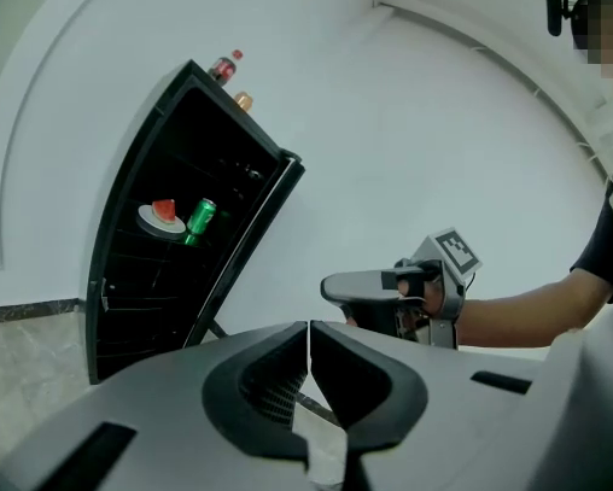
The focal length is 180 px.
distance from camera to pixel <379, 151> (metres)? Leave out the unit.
0.822

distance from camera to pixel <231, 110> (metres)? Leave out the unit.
0.328

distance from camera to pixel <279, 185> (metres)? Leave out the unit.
0.533

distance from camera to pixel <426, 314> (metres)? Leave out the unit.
0.189

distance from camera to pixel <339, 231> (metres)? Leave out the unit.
0.892

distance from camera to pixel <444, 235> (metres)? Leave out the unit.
0.210

